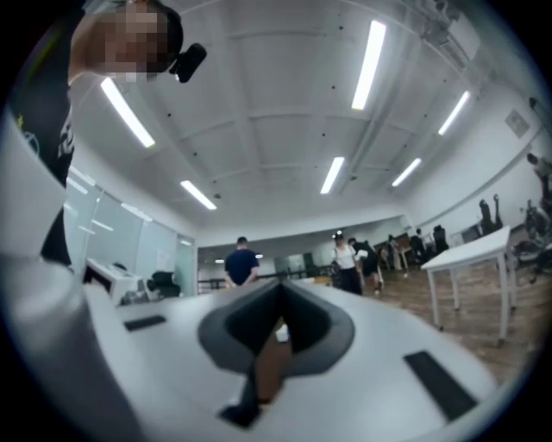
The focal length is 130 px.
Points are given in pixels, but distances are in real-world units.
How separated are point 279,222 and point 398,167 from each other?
13.936 feet

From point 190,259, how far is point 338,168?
4.701 meters

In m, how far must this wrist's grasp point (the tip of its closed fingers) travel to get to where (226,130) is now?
2.997

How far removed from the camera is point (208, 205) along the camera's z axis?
2979 millimetres

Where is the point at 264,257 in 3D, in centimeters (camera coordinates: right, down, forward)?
(-88.9, 220.2, 679.2)

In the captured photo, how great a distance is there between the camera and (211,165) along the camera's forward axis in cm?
294.6

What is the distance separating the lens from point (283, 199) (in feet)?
14.622

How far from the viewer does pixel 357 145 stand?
9.041ft

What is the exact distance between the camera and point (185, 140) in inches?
84.34

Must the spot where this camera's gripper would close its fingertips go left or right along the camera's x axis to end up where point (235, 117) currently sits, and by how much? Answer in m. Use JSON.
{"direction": "left", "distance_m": 0.847}

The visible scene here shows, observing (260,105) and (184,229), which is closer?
(260,105)

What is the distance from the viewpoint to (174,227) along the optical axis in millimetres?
2972

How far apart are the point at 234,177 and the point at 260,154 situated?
1076 millimetres

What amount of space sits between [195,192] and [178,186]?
1261 mm

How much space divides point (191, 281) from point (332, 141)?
18.035 feet

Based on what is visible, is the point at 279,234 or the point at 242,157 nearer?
the point at 242,157

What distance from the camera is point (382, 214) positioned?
13.366ft

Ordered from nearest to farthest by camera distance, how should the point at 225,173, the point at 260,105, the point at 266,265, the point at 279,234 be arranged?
1. the point at 260,105
2. the point at 225,173
3. the point at 279,234
4. the point at 266,265

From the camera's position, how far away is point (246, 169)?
3.326m

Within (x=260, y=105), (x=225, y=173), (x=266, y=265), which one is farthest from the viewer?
(x=266, y=265)

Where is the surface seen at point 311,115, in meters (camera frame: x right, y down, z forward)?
(0.610, -2.008, 2.140)

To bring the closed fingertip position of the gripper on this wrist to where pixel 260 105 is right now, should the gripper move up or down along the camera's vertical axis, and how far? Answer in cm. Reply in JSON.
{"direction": "up", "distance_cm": 206.5}

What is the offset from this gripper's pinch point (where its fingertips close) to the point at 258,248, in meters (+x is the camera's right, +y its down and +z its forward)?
(-1.238, 1.676, 6.892)

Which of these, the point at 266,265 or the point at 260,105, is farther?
the point at 266,265

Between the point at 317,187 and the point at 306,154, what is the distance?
5.040ft

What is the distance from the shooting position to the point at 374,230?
5462 millimetres

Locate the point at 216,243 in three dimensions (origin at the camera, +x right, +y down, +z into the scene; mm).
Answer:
(-2139, 861, 3978)
